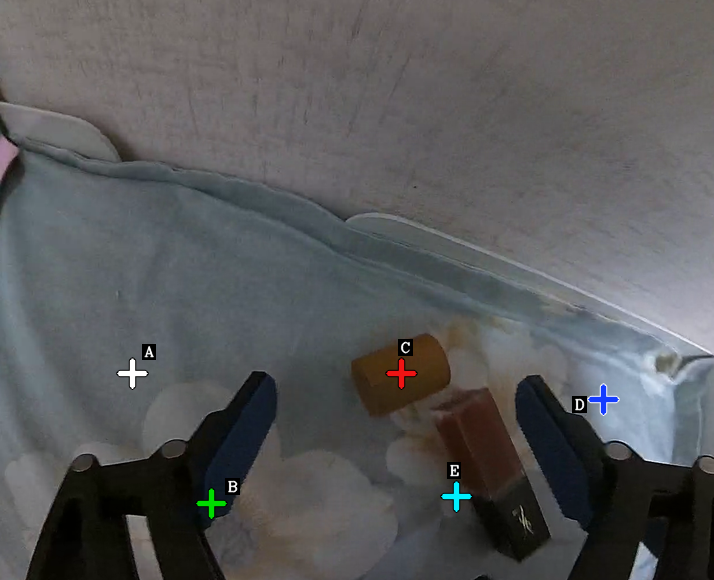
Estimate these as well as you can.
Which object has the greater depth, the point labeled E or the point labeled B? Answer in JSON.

{"result": "point labeled E"}

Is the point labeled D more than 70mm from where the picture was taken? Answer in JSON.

{"result": true}

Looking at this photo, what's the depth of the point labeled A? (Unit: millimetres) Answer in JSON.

{"result_mm": 115}

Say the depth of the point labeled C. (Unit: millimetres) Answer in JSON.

{"result_mm": 120}

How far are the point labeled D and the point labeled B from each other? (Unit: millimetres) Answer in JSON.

{"result_mm": 179}

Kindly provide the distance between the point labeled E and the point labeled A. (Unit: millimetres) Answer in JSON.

{"result_mm": 136}

